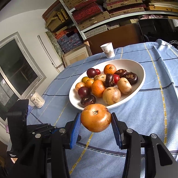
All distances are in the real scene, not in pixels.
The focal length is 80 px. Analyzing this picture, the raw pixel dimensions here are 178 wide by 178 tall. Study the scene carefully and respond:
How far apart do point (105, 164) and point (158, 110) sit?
15.5cm

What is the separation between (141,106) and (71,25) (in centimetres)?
195.4

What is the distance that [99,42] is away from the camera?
119.0cm

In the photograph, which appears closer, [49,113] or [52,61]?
[49,113]

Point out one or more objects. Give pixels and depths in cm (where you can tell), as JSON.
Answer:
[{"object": "paper cup", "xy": [108, 50], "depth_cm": 43.7}, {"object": "orange-brown persimmon-like fruit", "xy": [96, 117], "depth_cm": 10.6}, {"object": "cloth", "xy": [171, 104]}, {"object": "drink can", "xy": [37, 100], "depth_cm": 39.9}, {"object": "white oval plate", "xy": [141, 71], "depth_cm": 20.9}]

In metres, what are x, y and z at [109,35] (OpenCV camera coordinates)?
(0.280, -0.809, 1.051)

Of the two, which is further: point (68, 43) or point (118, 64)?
point (68, 43)

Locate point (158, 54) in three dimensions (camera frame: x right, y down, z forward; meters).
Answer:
(0.295, -0.156, 0.249)

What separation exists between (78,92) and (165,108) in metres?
0.24

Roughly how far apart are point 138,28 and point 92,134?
1.29m

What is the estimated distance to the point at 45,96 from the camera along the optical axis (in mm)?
506

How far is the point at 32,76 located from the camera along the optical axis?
1.26 meters

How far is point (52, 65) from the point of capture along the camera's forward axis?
4.903ft

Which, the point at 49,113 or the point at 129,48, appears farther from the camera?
the point at 129,48

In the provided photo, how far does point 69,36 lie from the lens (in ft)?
4.66

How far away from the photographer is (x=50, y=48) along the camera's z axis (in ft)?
4.67

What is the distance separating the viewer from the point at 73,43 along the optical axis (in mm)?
1460

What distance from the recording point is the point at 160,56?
232 millimetres
